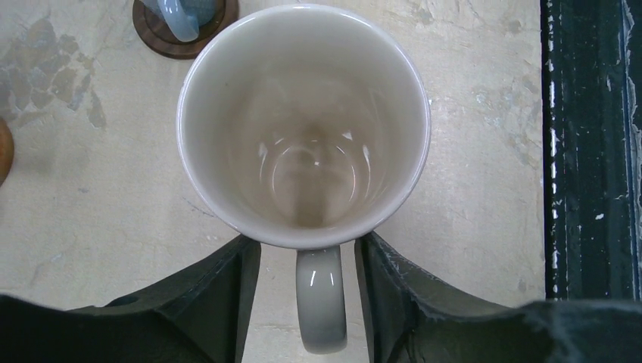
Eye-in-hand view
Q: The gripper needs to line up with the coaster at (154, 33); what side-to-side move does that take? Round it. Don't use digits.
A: fourteen centimetres left
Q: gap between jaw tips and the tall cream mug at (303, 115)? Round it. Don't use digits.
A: six centimetres
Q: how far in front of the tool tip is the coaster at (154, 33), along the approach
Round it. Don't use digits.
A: twenty centimetres
